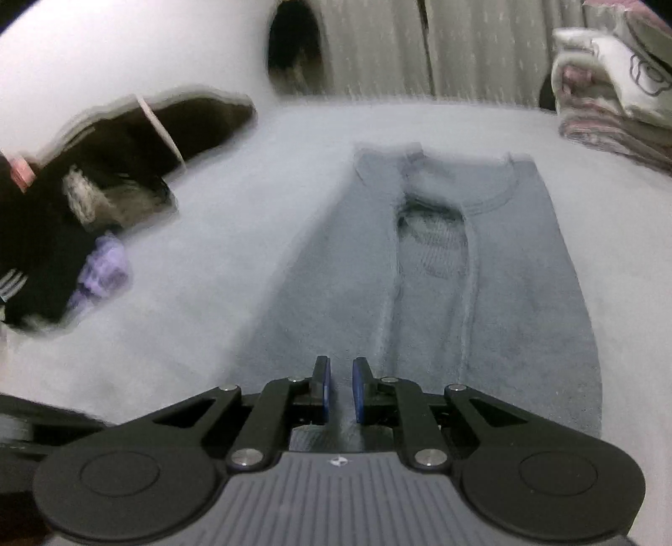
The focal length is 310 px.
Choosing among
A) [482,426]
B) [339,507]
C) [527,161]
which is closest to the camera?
[339,507]

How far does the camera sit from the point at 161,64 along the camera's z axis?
135.7 centimetres

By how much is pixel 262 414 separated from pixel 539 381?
16.3cm

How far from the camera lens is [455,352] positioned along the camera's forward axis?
0.603ft

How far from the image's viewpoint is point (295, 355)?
0.188 meters

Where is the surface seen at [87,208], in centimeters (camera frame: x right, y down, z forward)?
(-40.3, -13.5, 36.8)

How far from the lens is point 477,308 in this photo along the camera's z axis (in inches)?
8.24

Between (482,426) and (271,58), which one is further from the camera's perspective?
(271,58)

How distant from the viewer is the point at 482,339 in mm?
188

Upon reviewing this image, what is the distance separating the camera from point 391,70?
201.9 centimetres

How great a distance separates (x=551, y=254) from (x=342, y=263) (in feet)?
0.650

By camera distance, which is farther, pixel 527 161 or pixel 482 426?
pixel 527 161

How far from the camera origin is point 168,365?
8.49 inches

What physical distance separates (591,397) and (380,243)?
0.220 meters

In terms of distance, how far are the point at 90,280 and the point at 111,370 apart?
180mm

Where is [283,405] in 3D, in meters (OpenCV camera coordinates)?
(-0.015, 0.031, 0.081)

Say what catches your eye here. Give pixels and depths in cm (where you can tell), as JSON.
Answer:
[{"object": "bedding", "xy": [609, 105]}, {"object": "lilac garment", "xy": [103, 269], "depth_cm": 32.1}, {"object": "sweater", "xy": [462, 294], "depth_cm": 22.2}]

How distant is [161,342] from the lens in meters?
0.236
